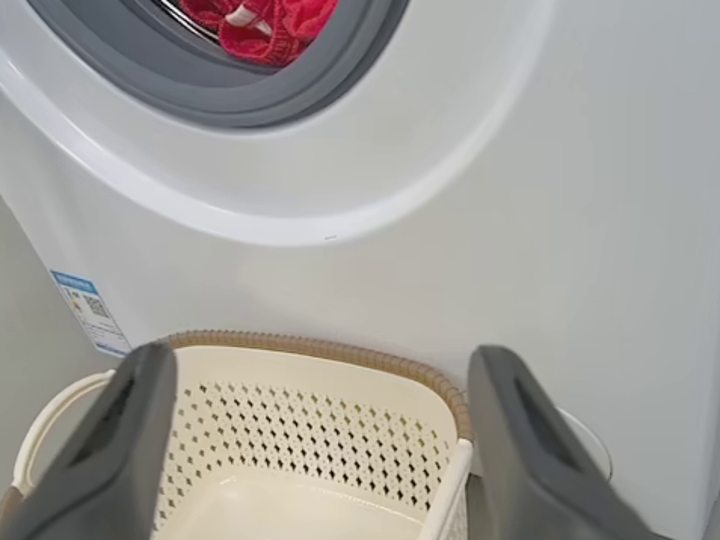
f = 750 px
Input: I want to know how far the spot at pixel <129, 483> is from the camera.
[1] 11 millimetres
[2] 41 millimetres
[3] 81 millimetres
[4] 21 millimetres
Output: 3
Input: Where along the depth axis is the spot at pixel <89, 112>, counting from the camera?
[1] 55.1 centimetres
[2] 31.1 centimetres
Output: 1
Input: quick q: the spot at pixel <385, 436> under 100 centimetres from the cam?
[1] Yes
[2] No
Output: 1
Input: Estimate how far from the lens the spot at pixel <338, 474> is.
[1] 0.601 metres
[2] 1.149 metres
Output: 1
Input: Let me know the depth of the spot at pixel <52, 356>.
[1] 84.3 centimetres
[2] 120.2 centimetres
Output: 1
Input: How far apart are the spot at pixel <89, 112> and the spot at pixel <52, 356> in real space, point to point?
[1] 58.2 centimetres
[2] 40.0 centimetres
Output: 2
